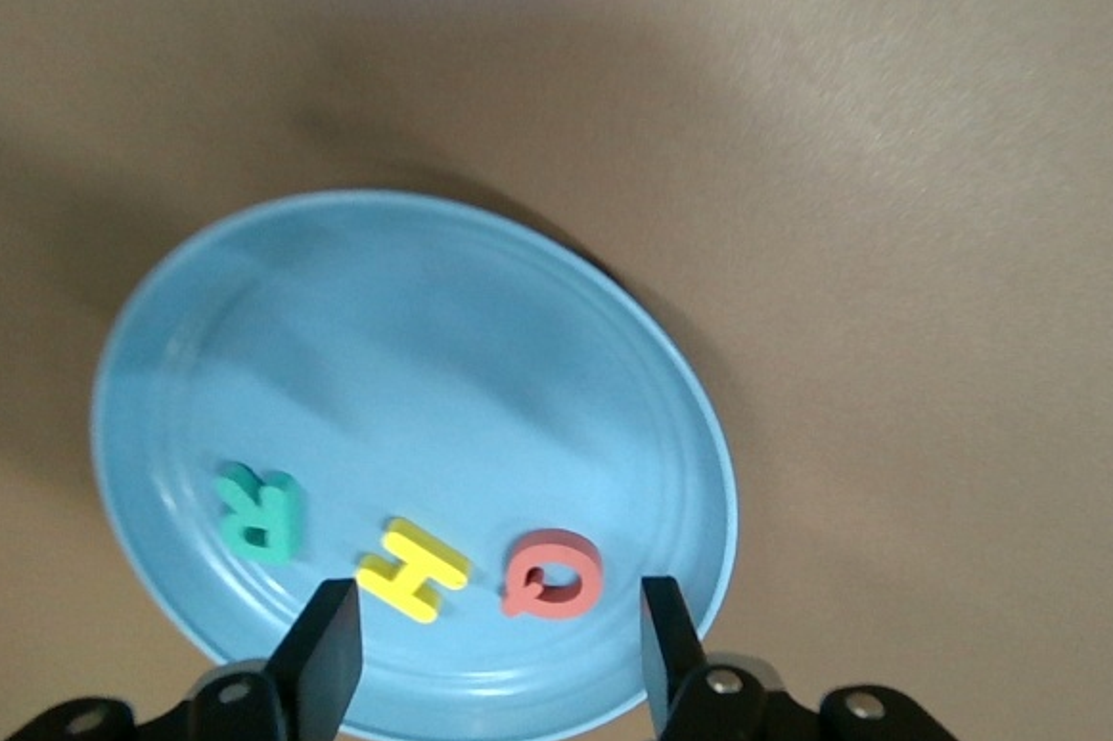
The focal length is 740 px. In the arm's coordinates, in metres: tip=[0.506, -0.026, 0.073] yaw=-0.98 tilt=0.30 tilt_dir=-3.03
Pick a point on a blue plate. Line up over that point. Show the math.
Blue plate: at (405, 353)
Going straight down, the gripper lands at: (542, 446)
Gap right in the image ≈ -0.041 m
Gap up in the image ≈ 0.029 m
Image right, in the arm's axes = (cos(yaw), sin(yaw)) = (cos(-0.98), sin(-0.98)) = (0.557, -0.830)
Image up, in the arm's axes = (-sin(yaw), cos(yaw)) = (0.830, 0.557)
Move = gap right * image right + gap up * image up = -0.041 * (0.557, -0.830) + 0.029 * (0.830, 0.557) = (0.001, 0.050) m
Goal = tip + move = (0.506, -0.026) + (0.001, 0.050) = (0.507, 0.024) m
Distance to move = sqrt(0.001^2 + 0.050^2) = 0.050 m
Lined up to begin with (within 0.02 m)? 0.050 >= 0.02, so no
